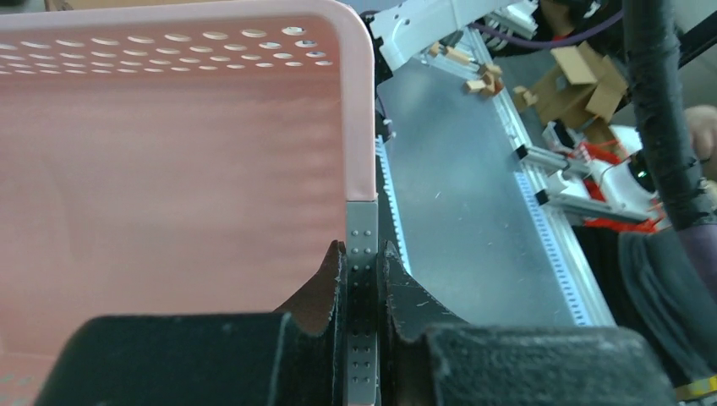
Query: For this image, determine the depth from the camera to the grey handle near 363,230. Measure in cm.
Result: 12.1 cm
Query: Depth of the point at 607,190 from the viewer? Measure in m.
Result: 0.912 m
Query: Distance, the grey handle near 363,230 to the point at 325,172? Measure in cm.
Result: 8.9 cm
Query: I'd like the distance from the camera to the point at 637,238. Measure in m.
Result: 0.863 m
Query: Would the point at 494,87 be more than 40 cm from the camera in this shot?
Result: yes
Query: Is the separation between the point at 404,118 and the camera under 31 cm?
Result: no
